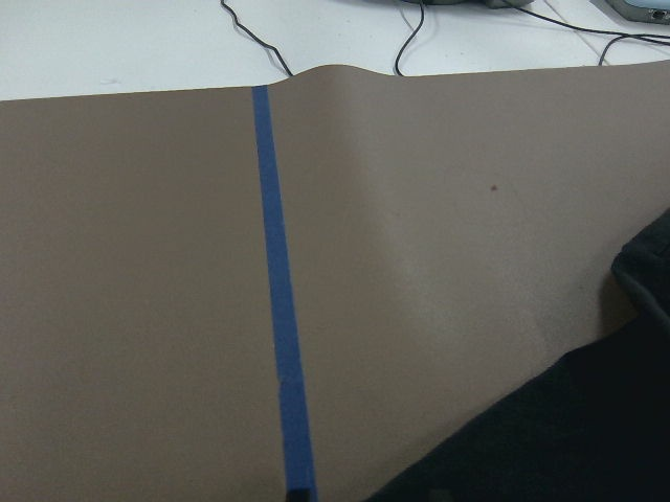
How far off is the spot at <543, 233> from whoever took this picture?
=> About 246 millimetres from the camera.
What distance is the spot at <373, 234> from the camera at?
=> 241 millimetres, roughly.
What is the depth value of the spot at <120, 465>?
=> Around 169 millimetres.
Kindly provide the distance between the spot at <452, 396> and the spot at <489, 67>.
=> Approximately 476 millimetres.
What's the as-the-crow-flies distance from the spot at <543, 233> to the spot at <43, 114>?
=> Looks like 299 millimetres.
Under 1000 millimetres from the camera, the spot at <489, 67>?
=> Yes.
